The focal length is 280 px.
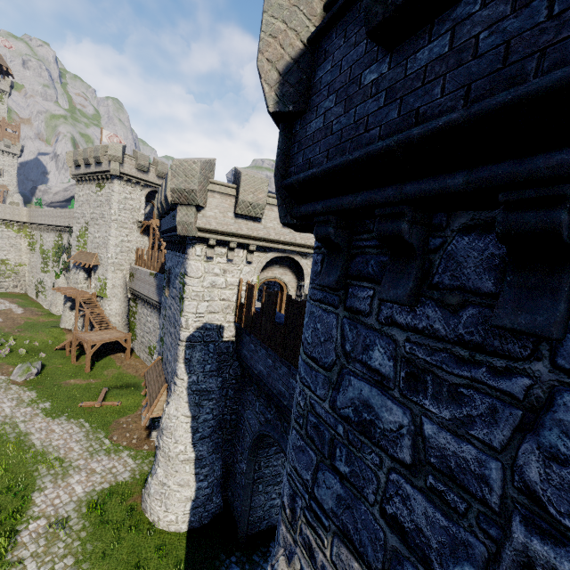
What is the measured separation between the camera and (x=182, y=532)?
44.4 ft

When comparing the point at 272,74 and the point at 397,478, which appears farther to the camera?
the point at 272,74

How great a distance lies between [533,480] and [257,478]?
14.6 metres

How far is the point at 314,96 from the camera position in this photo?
344cm

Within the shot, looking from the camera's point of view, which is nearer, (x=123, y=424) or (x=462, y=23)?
(x=462, y=23)

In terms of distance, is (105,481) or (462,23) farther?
(105,481)

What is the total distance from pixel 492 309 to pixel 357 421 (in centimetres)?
184

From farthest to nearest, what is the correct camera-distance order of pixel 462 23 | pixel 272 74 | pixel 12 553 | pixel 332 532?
1. pixel 12 553
2. pixel 272 74
3. pixel 332 532
4. pixel 462 23

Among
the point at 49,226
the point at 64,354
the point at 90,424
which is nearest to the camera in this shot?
the point at 90,424

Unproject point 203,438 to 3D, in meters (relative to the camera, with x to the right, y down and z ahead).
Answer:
(-4.02, 7.58, 14.06)

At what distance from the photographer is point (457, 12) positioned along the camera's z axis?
6.30ft

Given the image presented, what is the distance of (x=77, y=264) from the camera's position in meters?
36.6

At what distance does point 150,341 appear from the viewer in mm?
29953

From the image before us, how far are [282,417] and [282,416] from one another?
3 centimetres

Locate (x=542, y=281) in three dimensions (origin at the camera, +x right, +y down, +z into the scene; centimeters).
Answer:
(155, -2, 171)

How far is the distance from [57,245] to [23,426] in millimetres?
37098

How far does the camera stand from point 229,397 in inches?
589

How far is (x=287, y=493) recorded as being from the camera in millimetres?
4277

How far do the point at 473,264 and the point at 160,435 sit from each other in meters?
16.1

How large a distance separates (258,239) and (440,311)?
40.1 ft

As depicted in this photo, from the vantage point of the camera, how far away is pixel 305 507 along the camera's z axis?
386 cm

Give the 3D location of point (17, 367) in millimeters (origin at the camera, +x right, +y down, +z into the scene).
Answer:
(-24900, 7665, 26516)

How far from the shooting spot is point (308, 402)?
13.0 feet
